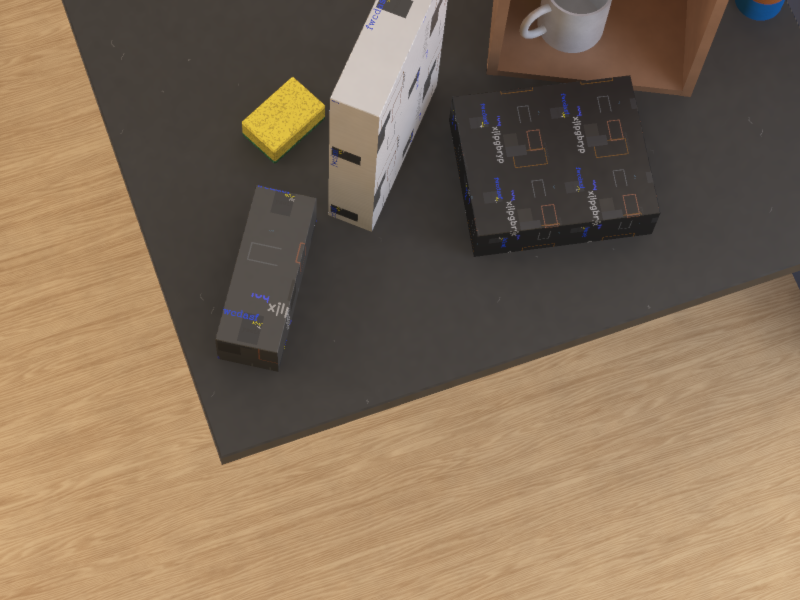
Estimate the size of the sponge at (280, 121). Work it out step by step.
Physical size ≈ 9.2 cm
Opposite edges: (255, 145), (312, 94)
Size in the image = sqrt((312 - 255)^2 + (145 - 94)^2) = 76 px
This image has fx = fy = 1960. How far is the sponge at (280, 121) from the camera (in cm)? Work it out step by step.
Depth = focal length * physical size / size in the image = 1960 * 9.2 / 76 = 237.3 cm
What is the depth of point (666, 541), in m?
2.829
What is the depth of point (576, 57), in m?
2.376
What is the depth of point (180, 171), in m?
2.314
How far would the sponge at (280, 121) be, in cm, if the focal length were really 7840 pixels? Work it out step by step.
Depth = focal length * physical size / size in the image = 7840 * 9.2 / 76 = 949.1 cm
